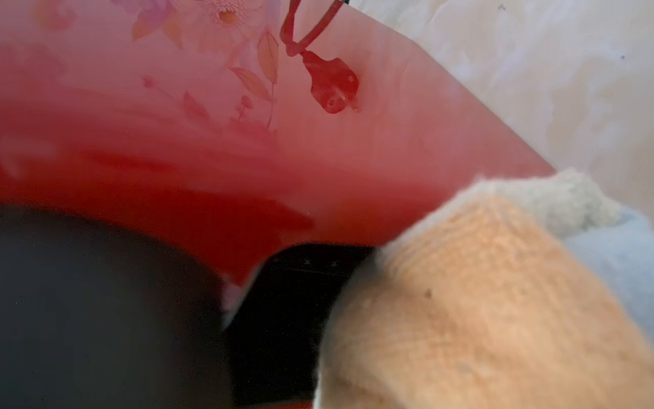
How far would I have to move to get from the spot at column 615, row 176 to the spot at column 569, row 25 in a straight line?
(A) 70mm
(B) 118mm
Answer: (A)
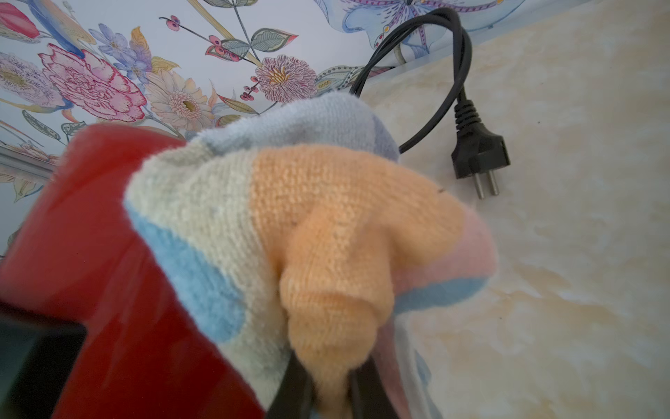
How far would I have to move to get from the spot at column 534, row 157 to the spot at column 454, row 347 in a straight line?
(A) 75mm
(B) 594mm
(C) 149mm
(D) 298mm
Answer: (C)
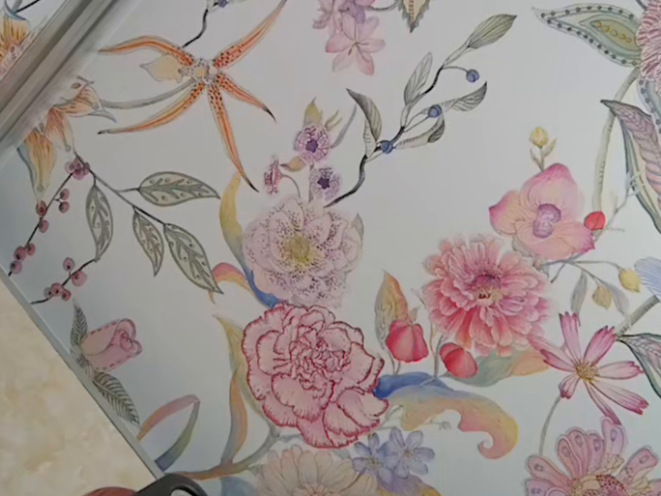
How far would I have to move to get from the spot at column 26, row 162 to the spot at column 378, row 326 in a straight line?
(A) 425mm
(B) 232mm
Answer: (A)
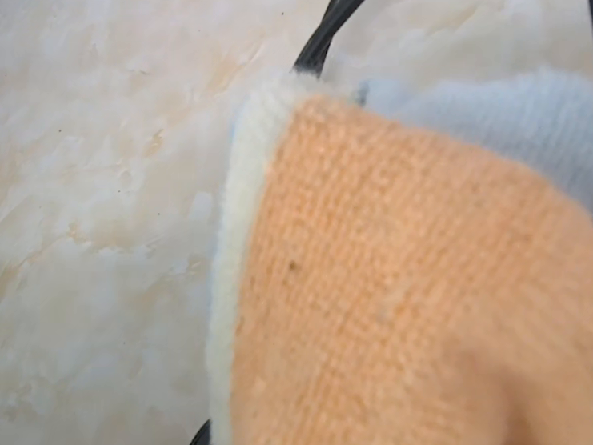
How far would I have to move to get from the spot at column 101, row 163 to the spot at column 382, row 122 in a straight line?
(A) 547mm
(B) 1137mm
(C) 264mm
Answer: (C)
